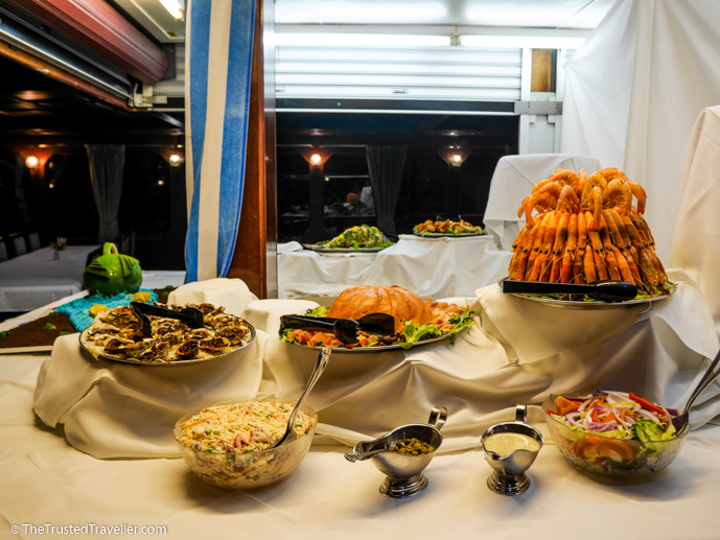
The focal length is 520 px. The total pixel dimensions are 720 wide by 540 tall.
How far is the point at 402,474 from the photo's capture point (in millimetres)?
1561

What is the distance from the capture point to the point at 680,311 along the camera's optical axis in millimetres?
2062

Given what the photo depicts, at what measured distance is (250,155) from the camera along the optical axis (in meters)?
3.63

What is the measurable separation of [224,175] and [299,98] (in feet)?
13.7

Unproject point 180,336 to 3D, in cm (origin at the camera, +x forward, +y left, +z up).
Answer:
(210, 73, -27)

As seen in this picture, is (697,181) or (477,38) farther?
(477,38)

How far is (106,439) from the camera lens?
1.86 meters

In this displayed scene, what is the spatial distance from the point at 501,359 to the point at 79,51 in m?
4.89

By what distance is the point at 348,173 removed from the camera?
721 centimetres

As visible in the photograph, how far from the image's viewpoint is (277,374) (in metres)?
2.16

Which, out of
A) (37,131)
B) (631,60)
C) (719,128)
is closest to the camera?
(719,128)

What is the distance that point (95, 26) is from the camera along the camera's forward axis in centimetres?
477

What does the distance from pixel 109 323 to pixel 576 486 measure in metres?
1.93

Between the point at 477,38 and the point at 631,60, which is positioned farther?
the point at 477,38

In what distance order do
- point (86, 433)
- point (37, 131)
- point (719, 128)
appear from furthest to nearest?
point (37, 131)
point (719, 128)
point (86, 433)

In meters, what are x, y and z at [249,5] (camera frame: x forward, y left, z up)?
(3.42, 0.73, 1.74)

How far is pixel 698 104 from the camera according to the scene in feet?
12.5

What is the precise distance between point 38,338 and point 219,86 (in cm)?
195

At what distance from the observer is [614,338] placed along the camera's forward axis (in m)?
2.00

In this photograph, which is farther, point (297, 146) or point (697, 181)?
point (297, 146)

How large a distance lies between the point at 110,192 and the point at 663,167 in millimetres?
6494

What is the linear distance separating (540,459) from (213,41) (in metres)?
3.08

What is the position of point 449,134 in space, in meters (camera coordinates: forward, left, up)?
(7.30, -1.26, 1.91)
